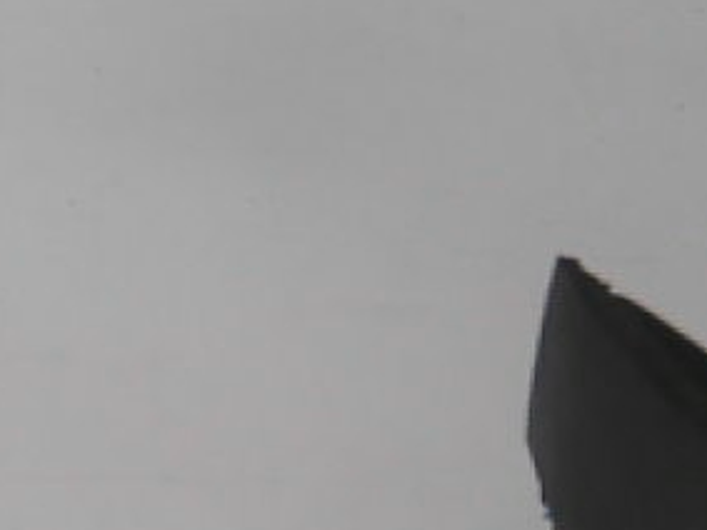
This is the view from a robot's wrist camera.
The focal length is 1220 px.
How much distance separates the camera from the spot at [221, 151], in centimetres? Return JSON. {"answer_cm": 39.3}
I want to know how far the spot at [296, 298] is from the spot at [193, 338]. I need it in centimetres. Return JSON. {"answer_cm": 3.4}
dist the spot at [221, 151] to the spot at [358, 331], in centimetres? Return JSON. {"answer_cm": 7.3}
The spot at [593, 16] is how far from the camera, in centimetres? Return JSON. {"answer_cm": 44.8}
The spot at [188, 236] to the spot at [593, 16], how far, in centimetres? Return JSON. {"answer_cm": 17.5}
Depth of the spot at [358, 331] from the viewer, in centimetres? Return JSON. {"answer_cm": 37.4}
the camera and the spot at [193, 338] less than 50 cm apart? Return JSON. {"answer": true}
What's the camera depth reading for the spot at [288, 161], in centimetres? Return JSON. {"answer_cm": 39.6}
